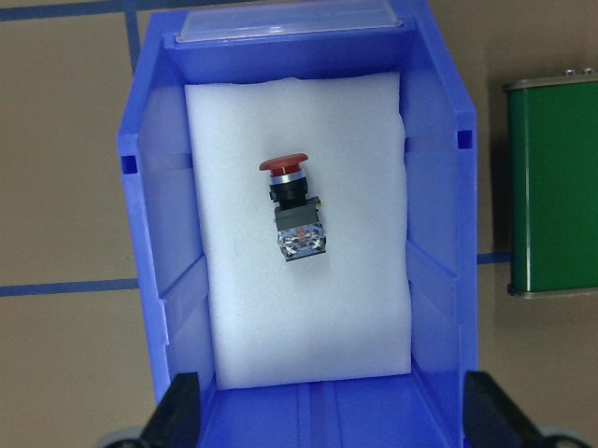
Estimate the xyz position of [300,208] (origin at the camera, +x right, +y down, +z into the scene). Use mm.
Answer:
(-1, -13, 327)

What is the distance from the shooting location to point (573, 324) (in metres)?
0.410

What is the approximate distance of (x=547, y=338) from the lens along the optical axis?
0.412 m

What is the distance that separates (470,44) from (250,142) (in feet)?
0.668

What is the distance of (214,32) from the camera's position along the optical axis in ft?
0.983

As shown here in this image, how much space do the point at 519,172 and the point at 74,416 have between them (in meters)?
0.453

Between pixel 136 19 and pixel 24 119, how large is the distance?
0.130 metres

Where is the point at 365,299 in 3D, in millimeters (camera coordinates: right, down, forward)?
(55, 63, 369)

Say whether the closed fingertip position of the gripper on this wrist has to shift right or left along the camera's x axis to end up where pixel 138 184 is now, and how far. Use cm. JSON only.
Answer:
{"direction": "left", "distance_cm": 10.5}

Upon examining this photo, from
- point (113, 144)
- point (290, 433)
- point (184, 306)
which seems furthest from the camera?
point (113, 144)

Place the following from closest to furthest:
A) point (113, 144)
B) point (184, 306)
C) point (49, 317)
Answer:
point (184, 306)
point (113, 144)
point (49, 317)

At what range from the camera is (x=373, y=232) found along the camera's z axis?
0.360m

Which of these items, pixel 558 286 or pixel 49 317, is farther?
pixel 49 317

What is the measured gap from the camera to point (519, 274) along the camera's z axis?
33.1cm

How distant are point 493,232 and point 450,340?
155mm

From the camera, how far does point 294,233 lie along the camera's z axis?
33.0 centimetres

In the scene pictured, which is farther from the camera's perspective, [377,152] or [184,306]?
[377,152]

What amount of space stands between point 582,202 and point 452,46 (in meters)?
0.163

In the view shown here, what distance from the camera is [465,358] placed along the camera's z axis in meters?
0.263

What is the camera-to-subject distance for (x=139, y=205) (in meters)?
0.249

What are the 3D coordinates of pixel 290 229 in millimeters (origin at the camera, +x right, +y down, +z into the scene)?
(-9, 3, 329)

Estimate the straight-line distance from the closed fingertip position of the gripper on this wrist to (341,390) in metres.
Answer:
0.227

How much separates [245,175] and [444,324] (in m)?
0.187

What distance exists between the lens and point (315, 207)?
1.077 ft

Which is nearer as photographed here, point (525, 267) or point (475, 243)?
point (475, 243)

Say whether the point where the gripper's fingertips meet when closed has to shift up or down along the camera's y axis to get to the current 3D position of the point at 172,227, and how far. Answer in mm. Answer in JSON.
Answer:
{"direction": "up", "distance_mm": 56}

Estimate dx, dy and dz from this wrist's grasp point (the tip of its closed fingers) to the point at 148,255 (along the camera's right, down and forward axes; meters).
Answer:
(-0.103, -0.040, 0.095)
